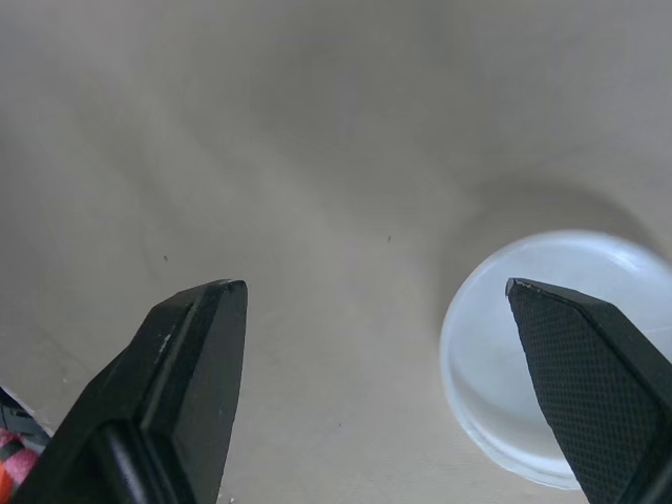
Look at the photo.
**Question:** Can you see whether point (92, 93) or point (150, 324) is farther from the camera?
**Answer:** Point (92, 93).

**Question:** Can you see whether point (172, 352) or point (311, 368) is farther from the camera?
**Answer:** Point (311, 368).

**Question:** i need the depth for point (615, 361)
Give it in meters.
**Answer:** ~0.064 metres.

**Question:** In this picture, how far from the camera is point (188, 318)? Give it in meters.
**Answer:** ~0.070 metres.

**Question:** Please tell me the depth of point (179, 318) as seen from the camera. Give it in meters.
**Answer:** ~0.070 metres.

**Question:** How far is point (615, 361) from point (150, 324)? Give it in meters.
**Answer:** ~0.076 metres.

